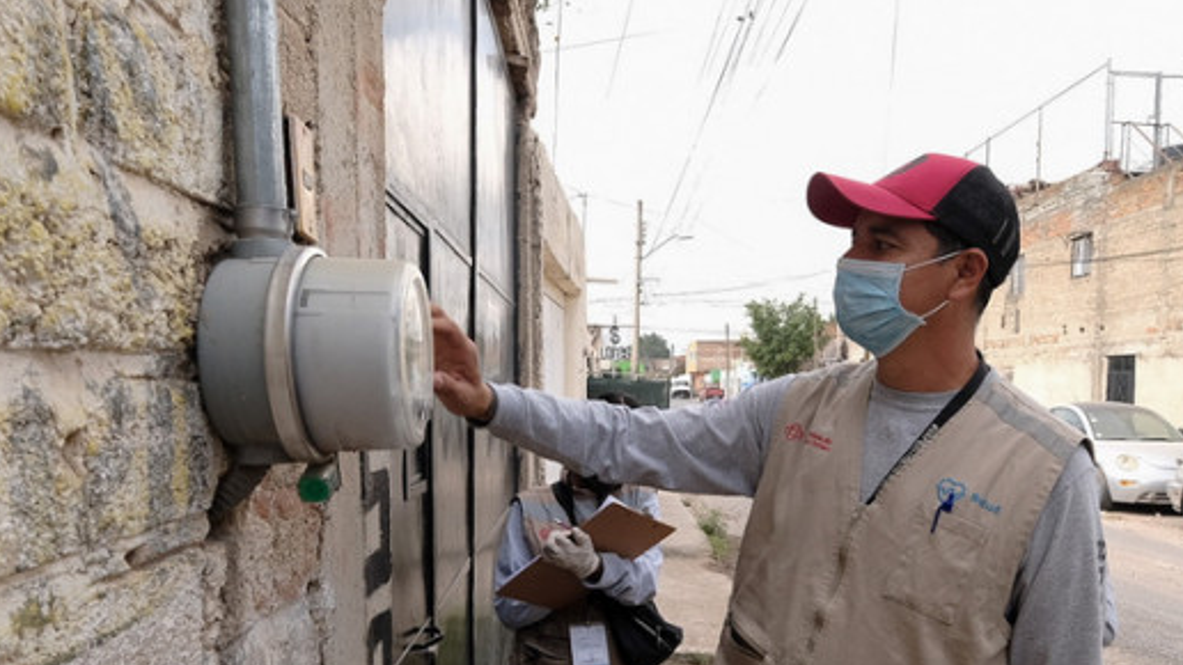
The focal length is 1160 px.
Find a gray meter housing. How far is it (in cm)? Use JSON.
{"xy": [315, 354], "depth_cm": 81.3}
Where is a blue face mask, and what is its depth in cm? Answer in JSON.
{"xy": [876, 303], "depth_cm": 125.7}
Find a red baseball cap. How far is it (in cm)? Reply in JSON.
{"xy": [931, 202], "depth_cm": 121.7}
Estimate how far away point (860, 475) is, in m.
1.216
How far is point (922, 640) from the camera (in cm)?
113.5
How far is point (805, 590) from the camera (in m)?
1.212
